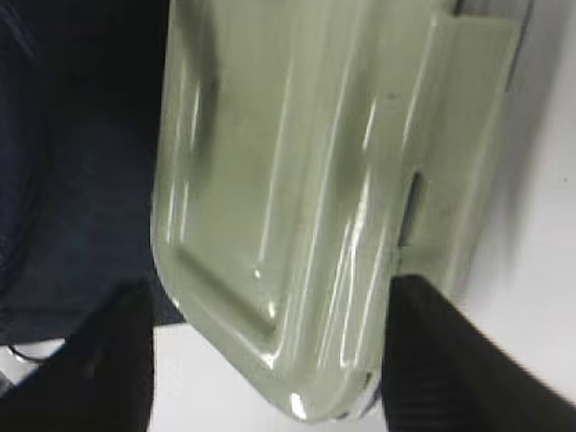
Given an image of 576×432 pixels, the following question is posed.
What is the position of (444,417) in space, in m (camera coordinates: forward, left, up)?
(0.089, -0.020, -0.026)

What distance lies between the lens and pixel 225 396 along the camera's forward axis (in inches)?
13.97

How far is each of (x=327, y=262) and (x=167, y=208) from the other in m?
0.074

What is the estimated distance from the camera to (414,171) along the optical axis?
0.155 m

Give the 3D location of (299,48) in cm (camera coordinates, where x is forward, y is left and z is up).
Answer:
(17.0, -0.3, 4.3)

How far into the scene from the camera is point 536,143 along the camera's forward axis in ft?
0.640

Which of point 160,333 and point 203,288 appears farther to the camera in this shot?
point 160,333

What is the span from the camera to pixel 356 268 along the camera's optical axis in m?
0.170

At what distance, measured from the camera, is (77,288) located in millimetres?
274

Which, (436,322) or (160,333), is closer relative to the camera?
(436,322)

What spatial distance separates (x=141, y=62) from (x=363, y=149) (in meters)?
0.115

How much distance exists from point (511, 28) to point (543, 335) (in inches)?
3.79

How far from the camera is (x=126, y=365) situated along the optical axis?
9.8cm

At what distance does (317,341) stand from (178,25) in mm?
103

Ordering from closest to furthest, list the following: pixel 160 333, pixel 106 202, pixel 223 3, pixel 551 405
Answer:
pixel 551 405 → pixel 223 3 → pixel 106 202 → pixel 160 333

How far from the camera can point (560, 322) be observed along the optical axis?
0.199 meters

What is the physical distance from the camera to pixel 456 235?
0.174 metres

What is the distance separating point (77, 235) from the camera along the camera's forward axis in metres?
0.261

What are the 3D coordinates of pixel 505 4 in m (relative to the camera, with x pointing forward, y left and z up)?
(0.157, -0.051, 0.049)

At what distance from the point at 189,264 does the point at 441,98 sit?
110 mm

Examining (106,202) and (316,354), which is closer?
(316,354)

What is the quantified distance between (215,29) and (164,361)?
260mm

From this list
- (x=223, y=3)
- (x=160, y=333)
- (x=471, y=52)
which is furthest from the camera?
(x=160, y=333)
